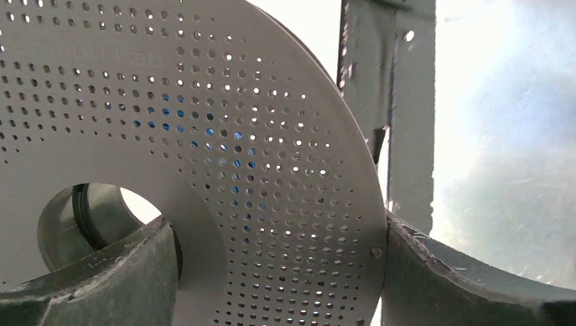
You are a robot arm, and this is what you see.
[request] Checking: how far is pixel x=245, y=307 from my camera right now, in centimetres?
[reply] 13.2 centimetres.
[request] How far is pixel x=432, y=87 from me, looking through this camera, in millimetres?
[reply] 406 millimetres.
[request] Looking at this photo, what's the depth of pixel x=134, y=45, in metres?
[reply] 0.109 metres.
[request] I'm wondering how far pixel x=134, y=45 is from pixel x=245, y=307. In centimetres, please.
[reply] 9.7 centimetres.
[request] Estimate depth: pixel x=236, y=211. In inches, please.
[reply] 4.8 inches.
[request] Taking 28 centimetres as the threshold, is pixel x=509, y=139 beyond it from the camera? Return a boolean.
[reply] True
